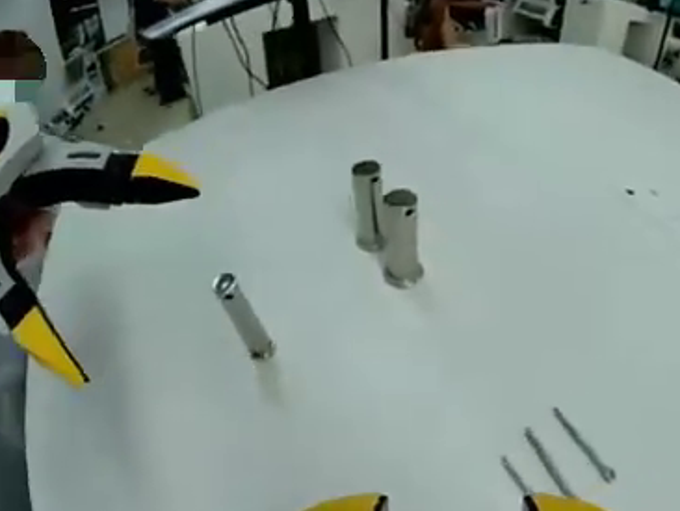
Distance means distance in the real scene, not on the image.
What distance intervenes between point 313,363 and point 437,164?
0.229 meters

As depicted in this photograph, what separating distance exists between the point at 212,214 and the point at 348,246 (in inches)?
5.85

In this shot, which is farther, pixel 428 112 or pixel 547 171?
pixel 428 112

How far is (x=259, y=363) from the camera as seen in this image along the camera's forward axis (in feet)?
0.771

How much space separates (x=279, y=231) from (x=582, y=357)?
0.244 meters

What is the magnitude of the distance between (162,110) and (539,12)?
3400 millimetres

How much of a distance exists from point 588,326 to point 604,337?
13 mm

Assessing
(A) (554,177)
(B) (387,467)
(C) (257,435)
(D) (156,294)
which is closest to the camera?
(B) (387,467)

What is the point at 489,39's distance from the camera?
6.990ft

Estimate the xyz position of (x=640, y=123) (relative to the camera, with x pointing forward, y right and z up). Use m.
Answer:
(0.416, 0.400, 0.211)

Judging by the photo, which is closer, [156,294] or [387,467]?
[387,467]

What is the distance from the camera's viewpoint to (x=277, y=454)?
19.1cm

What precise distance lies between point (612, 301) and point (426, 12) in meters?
2.295

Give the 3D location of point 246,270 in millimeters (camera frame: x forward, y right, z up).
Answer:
(297, -72, -9)

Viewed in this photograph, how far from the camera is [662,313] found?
0.669 ft

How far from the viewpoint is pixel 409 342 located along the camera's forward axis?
0.226 metres

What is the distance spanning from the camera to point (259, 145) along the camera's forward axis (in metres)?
0.449

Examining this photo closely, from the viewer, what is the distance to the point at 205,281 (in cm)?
29.7

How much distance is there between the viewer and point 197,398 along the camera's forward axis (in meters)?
0.224

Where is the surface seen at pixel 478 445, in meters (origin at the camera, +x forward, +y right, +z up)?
(0.173, 0.068, -0.096)

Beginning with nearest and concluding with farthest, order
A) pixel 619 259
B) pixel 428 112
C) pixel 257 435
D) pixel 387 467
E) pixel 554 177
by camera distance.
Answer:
pixel 387 467
pixel 257 435
pixel 619 259
pixel 554 177
pixel 428 112

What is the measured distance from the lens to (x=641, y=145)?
37.0 centimetres
